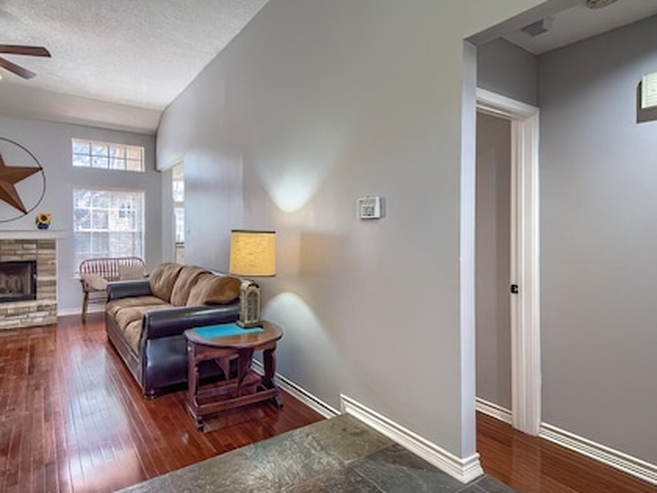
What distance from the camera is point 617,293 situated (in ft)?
8.21

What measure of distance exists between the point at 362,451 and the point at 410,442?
264 millimetres

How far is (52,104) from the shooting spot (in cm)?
474

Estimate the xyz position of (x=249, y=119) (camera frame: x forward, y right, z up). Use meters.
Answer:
(3.39, -0.78, 1.21)

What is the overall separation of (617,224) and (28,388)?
4464 mm

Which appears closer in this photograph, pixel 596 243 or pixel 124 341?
pixel 596 243

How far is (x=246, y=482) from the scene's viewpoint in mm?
1750

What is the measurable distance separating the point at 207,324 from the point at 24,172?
436 centimetres

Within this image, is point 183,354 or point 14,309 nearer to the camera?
point 183,354

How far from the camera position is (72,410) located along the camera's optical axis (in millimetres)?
2589

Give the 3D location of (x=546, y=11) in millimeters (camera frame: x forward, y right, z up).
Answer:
(1622, 864, 964)

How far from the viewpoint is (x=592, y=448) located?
2579 millimetres

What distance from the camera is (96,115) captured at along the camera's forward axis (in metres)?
5.20

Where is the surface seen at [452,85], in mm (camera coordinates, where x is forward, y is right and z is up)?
(1853, 569, 777)

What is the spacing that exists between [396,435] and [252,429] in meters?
0.95

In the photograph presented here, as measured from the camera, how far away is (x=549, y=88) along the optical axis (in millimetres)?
2677

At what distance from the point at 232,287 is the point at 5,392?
2.07m

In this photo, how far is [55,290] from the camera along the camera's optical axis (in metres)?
5.14

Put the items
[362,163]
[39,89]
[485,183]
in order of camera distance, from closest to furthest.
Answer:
[362,163], [485,183], [39,89]

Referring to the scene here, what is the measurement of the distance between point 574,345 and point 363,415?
1.41 meters

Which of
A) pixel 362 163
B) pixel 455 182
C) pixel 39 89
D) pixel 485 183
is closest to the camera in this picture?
pixel 455 182

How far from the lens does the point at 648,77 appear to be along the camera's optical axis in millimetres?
2314

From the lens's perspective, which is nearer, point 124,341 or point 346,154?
point 346,154
